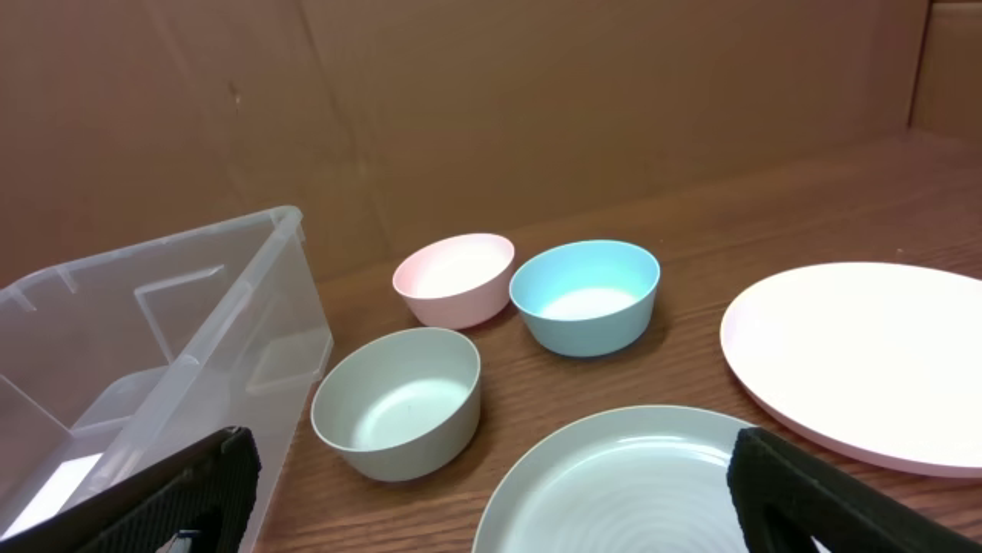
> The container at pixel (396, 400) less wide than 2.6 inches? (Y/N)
N.
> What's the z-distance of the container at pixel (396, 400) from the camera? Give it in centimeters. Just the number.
38.9
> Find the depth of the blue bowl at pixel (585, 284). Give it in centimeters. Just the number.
45.6
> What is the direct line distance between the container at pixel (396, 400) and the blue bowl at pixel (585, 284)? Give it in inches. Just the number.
7.7
